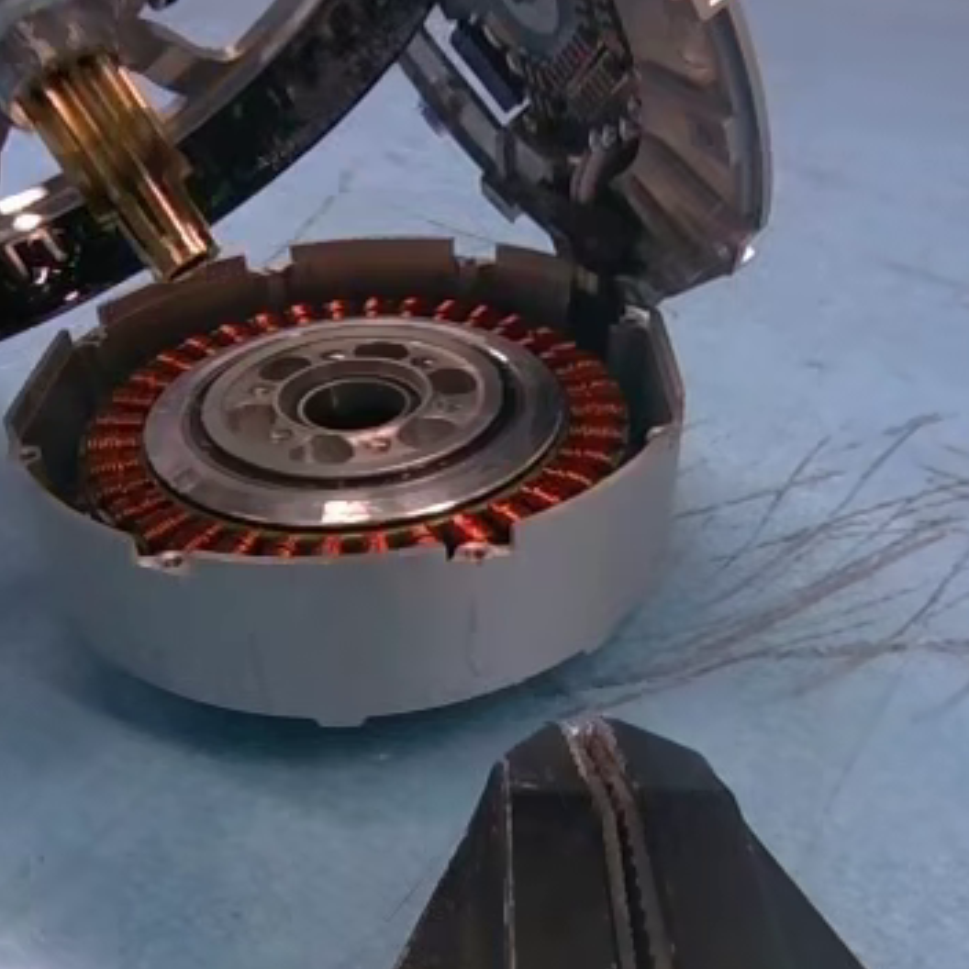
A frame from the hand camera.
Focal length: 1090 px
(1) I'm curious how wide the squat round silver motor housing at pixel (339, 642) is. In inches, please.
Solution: Something like 3.4 inches.
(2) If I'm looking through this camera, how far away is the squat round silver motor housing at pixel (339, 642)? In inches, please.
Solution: About 5.0 inches.
